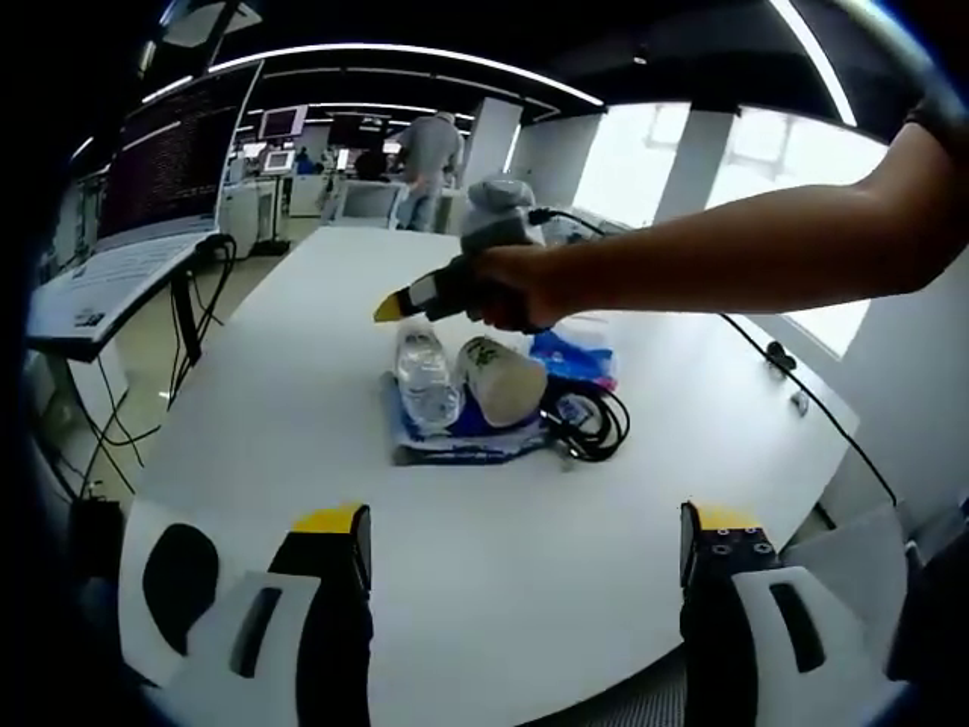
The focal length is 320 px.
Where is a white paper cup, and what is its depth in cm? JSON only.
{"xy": [503, 377], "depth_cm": 28.4}
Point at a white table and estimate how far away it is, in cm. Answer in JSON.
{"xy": [500, 530], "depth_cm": 23.1}
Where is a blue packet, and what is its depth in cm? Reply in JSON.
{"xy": [577, 355], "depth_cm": 45.0}
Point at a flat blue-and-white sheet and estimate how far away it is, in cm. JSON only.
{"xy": [456, 441], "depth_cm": 28.6}
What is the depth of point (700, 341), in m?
0.806
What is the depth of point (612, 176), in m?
3.448
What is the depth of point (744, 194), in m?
1.903
